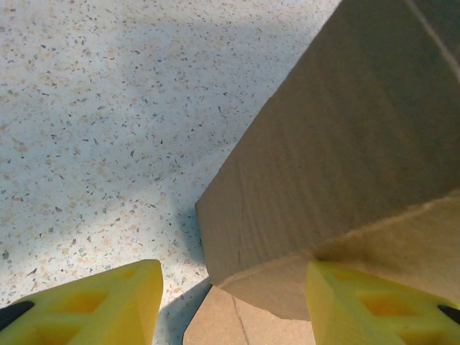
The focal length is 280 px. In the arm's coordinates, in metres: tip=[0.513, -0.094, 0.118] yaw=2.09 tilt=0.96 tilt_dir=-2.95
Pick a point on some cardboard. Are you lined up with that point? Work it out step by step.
Cardboard: pixel (342, 174)
Where the gripper would land, going straight down: (167, 284)
Error right in the image ≈ 0.013 m
Error up in the image ≈ 0.023 m
Image right, in the arm's axes = (cos(yaw), sin(yaw)) = (cos(2.09), sin(2.09)) = (-0.496, 0.868)
Image up, in the arm's axes = (-sin(yaw), cos(yaw)) = (-0.868, -0.496)
Move = error right · image right + error up · image up = 0.013 · (-0.496, 0.868) + 0.023 · (-0.868, -0.496) = (-0.026, 0.000) m
Goal = tip + move = (0.513, -0.094) + (-0.026, 0.000) = (0.487, -0.094) m
Length of the move = √((-0.026)² + 0.000²) = 0.026 m
Lined up (within 0.02 m)? 0.026 ≥ 0.02, so no
